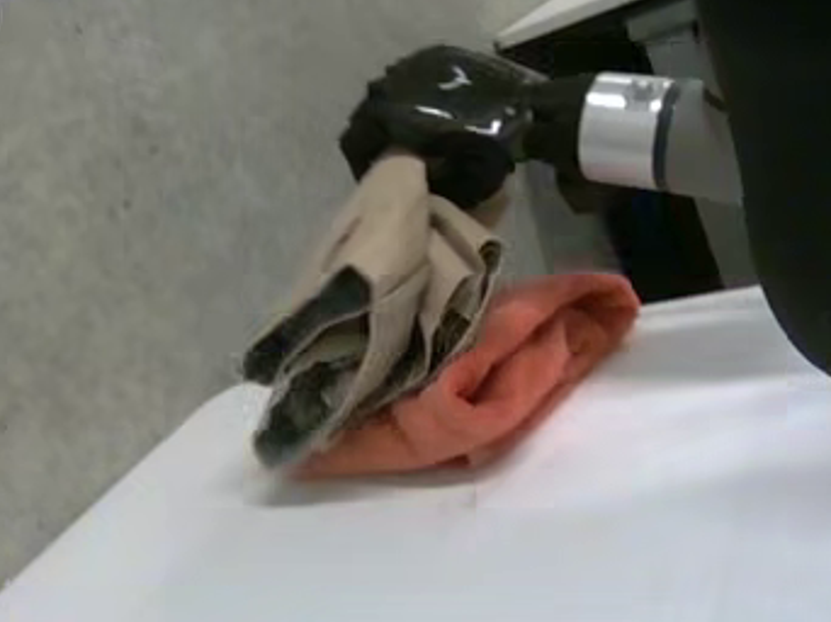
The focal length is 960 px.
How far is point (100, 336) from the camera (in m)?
0.867
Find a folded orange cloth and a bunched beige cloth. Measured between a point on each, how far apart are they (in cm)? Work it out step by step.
Folded orange cloth: at (516, 368), depth ≈ 58.7 cm
Bunched beige cloth: at (370, 312), depth ≈ 54.5 cm
Offset in the image plane ≈ 9.9 cm
Depth offset = 58.7 − 54.5 = 4.2 cm
Straight-line distance = √(offset in the image plane² + depth offset²) = √(9.9² + 4.2²) = 10.8 cm
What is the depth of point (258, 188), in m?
1.098
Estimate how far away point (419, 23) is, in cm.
150.6
